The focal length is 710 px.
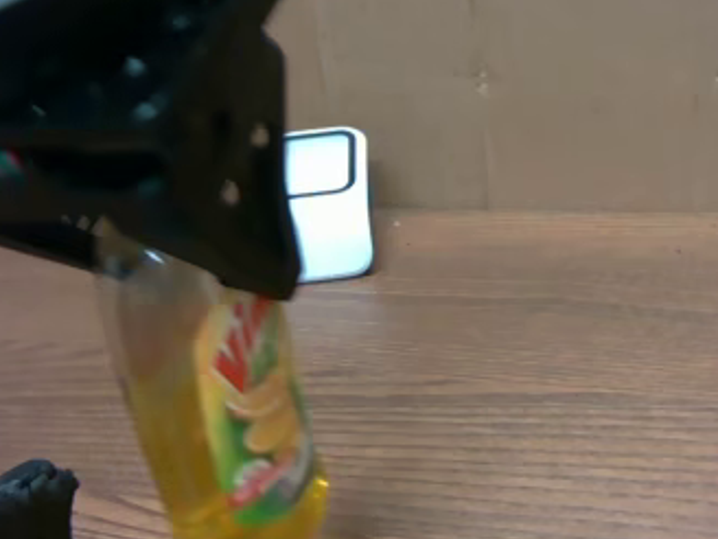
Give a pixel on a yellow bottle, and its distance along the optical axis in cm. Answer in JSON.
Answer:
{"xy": [239, 430], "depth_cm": 22.8}

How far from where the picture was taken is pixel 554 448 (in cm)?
36.0

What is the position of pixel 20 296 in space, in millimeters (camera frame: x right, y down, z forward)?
(-278, 22, 630)

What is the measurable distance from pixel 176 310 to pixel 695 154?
485mm

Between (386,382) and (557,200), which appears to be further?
(557,200)

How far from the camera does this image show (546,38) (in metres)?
0.56

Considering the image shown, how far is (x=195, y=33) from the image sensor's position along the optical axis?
0.517ft

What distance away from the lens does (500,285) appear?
1.698ft

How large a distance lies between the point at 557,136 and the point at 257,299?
439 mm

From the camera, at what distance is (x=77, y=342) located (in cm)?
54.4

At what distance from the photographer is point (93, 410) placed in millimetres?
463

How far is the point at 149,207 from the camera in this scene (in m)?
0.16

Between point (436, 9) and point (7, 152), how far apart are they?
482mm

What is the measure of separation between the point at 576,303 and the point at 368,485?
8.03 inches

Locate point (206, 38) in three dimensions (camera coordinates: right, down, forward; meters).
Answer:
(-0.032, -0.050, 0.155)

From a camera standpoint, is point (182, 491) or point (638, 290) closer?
point (182, 491)

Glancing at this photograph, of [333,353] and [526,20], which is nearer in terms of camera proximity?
[333,353]

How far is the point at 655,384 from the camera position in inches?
15.30
